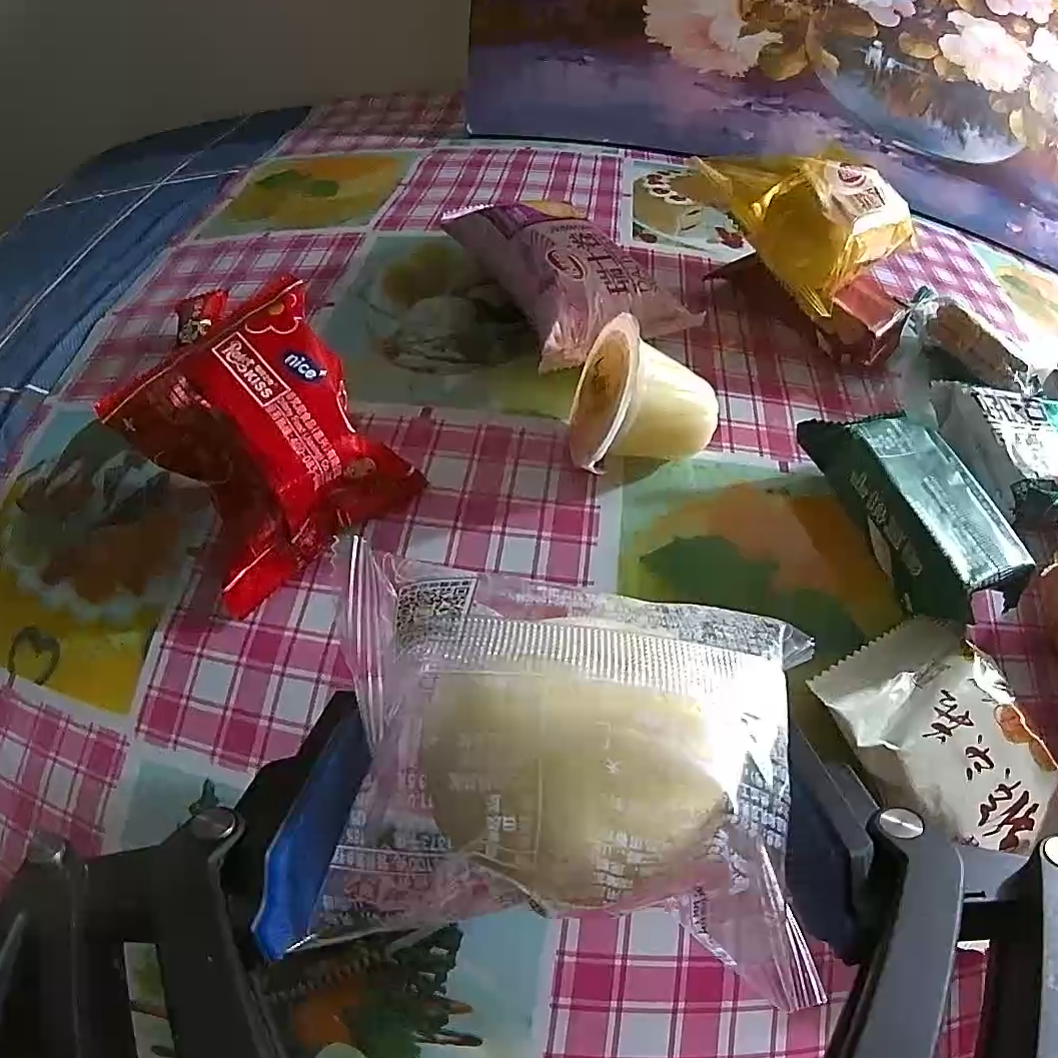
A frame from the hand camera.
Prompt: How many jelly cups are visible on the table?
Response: One.

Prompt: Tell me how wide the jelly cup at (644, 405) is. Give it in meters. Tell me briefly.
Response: roughly 0.043 meters

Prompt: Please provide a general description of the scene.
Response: A gripper is positioned around a clear plastic package containing a pale food item. Various wrapped snacks and a small cup are spread across a table with a patterned, checked covering. A painting of flowers stands behind them.

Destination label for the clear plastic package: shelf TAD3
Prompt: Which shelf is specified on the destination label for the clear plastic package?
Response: Shelf TAD3.

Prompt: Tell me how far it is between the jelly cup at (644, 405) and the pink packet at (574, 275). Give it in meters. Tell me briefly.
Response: Straight line: 0.063 meters.

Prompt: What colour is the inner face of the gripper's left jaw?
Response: Blue.

